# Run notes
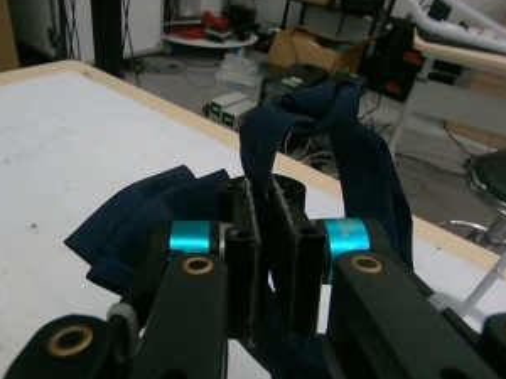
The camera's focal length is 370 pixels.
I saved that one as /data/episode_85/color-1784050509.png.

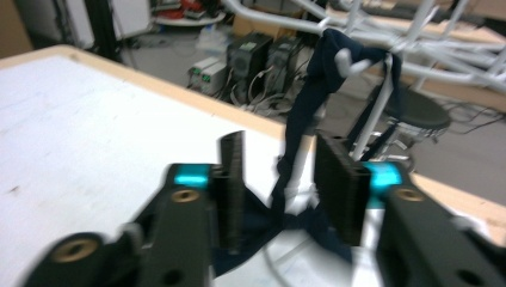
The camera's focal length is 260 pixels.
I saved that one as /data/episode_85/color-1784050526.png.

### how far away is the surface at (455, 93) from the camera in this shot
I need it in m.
2.08

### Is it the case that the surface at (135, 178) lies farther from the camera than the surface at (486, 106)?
no

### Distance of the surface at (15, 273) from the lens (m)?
0.22

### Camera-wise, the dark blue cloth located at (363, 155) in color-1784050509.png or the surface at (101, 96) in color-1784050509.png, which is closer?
dark blue cloth located at (363, 155) in color-1784050509.png

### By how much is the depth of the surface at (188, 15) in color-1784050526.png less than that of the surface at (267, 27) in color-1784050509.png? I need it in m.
0.51

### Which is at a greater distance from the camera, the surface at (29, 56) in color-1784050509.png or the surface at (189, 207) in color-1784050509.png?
surface at (29, 56) in color-1784050509.png

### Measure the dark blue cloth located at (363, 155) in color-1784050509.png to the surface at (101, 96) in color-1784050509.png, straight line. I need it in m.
0.50

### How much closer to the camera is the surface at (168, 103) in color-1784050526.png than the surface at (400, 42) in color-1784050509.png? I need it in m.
1.98

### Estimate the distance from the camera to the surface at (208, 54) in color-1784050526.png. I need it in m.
2.30

